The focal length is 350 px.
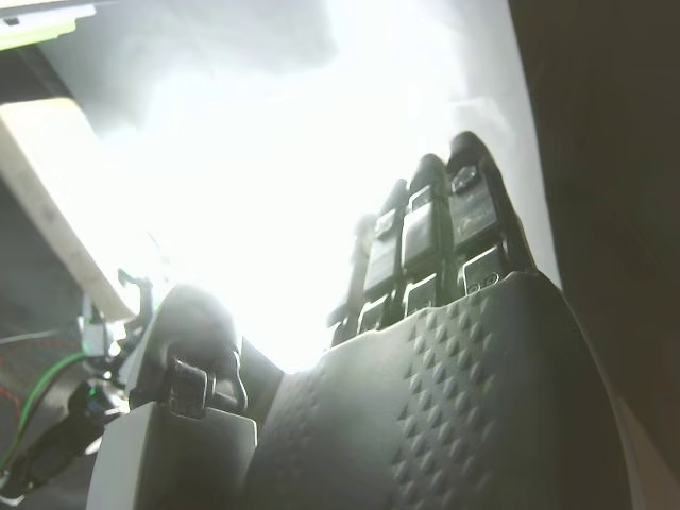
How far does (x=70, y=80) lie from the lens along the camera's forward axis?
467 millimetres

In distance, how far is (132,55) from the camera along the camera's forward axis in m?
0.41

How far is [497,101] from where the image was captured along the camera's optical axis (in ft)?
0.84

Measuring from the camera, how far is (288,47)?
0.33 metres

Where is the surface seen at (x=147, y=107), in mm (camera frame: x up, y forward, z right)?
(213, 453, -282)

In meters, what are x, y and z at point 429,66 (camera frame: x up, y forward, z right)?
(0.156, 0.267, 0.050)

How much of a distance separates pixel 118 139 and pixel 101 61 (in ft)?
0.36

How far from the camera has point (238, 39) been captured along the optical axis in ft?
1.14

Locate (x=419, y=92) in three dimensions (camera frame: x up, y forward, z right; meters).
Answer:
(0.145, 0.284, 0.045)

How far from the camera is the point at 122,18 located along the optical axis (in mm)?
386

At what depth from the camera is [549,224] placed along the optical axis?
1.009 feet

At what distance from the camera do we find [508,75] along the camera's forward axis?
0.24 meters

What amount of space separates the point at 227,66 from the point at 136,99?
0.17 metres

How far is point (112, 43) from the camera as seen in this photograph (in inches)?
16.18
